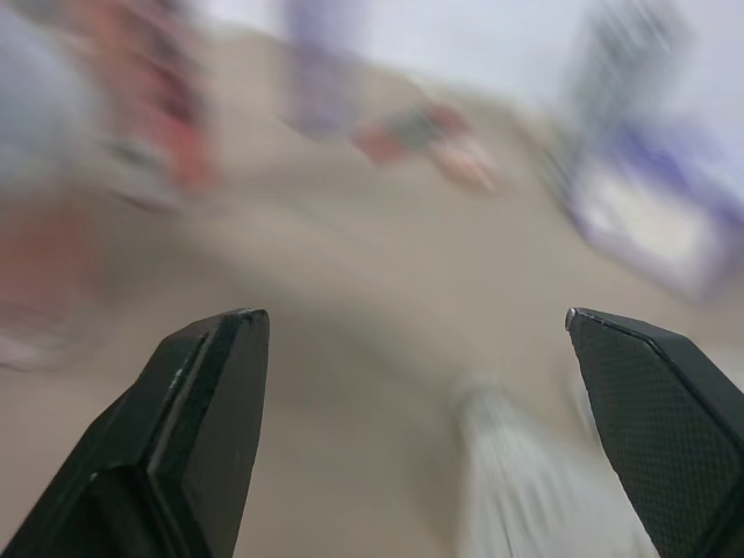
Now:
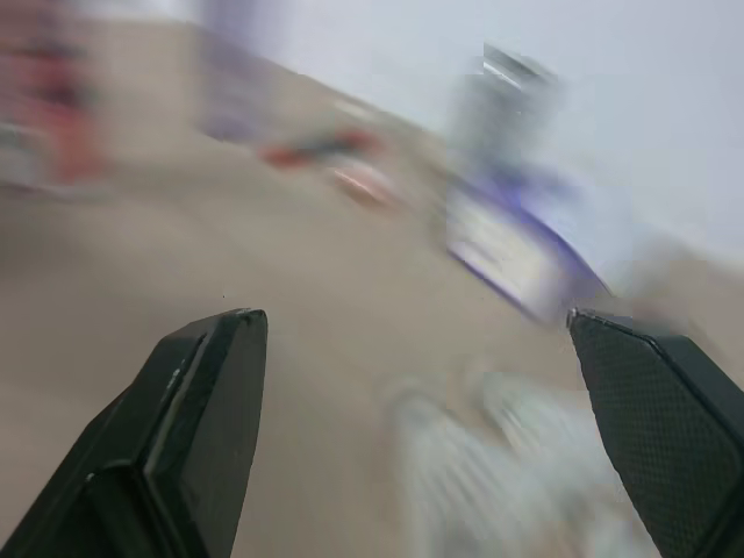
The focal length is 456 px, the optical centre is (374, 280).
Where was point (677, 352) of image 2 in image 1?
on the gripper
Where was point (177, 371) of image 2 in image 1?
on the gripper
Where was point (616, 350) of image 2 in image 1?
on the gripper
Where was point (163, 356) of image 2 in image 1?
on the gripper
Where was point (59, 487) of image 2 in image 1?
on the gripper
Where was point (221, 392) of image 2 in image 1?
on the gripper
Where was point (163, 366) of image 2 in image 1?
on the gripper
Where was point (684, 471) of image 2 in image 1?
on the gripper
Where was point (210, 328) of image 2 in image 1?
on the gripper
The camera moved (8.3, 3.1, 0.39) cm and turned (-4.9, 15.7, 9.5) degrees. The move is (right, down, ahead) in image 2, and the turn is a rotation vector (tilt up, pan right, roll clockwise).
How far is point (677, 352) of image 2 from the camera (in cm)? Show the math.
Same point in image 1: it moves with the camera, so can't triangulate
Depth ≈ 7.2 cm
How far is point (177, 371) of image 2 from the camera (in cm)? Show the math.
Same point in image 1: it moves with the camera, so can't triangulate
Depth ≈ 6.7 cm
